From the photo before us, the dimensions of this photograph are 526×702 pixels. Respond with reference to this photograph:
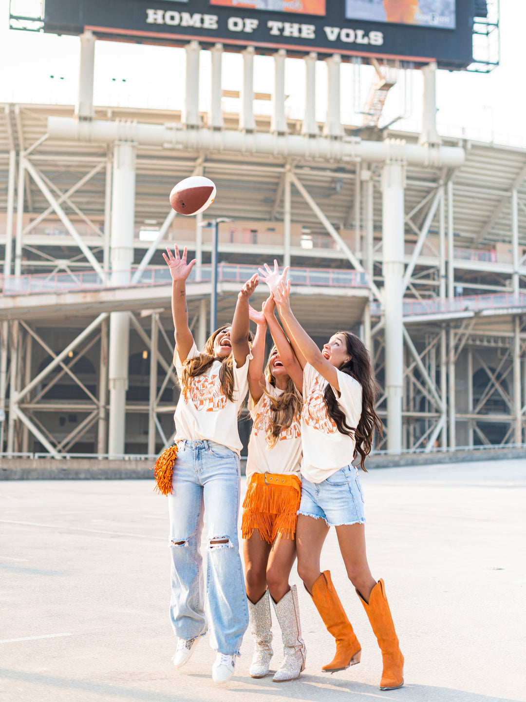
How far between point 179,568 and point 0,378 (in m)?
33.9

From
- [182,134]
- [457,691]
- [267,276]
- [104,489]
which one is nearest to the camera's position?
[457,691]

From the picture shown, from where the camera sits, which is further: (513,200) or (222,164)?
(513,200)

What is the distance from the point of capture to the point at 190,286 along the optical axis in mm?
31531

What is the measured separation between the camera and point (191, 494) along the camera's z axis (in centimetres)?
440

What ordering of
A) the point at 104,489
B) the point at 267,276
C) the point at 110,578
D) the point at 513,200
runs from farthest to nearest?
the point at 513,200
the point at 104,489
the point at 110,578
the point at 267,276

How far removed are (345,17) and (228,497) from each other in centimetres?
3577

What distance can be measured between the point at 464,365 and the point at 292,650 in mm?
45459

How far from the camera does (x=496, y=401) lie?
50.1 meters

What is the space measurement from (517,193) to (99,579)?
4223 cm

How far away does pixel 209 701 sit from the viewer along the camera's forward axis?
365 centimetres

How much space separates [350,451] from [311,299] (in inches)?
1175

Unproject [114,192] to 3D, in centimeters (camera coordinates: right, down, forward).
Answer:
(-675, -719, 3447)

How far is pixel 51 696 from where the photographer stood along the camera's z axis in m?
3.64

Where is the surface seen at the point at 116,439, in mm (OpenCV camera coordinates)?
(-6375, 3850, 33094)

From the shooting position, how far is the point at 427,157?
3728cm

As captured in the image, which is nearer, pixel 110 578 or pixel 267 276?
pixel 267 276

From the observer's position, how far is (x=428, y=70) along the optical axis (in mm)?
37438

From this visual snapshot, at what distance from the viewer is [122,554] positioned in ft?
27.7

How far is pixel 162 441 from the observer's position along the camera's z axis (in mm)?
43656

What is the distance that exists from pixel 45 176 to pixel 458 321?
2288cm

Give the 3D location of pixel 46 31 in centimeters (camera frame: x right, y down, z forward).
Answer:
(-975, -1440, 3428)

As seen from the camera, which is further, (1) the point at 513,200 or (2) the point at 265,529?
(1) the point at 513,200
